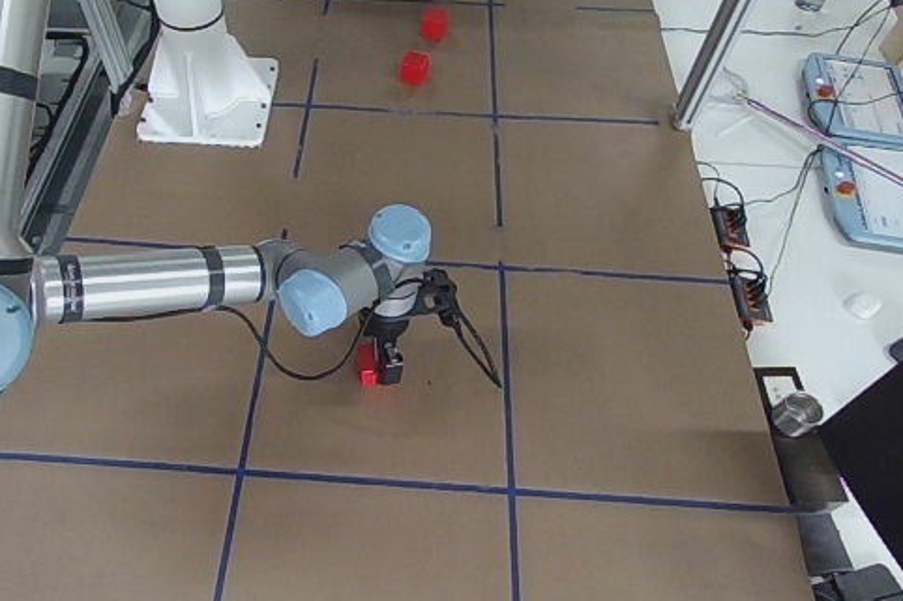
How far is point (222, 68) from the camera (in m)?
1.37
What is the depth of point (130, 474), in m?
1.02
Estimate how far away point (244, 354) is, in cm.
113.9
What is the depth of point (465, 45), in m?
1.60
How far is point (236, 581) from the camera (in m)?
0.94
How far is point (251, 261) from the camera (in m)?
0.87
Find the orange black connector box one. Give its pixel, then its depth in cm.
(729, 219), 138.7 cm
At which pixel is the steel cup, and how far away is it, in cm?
(797, 414), 108.5 cm
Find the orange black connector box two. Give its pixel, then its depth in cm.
(748, 285), 129.7 cm
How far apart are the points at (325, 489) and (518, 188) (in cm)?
68.9
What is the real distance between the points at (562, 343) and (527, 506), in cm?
28.4
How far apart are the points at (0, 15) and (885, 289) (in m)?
1.52
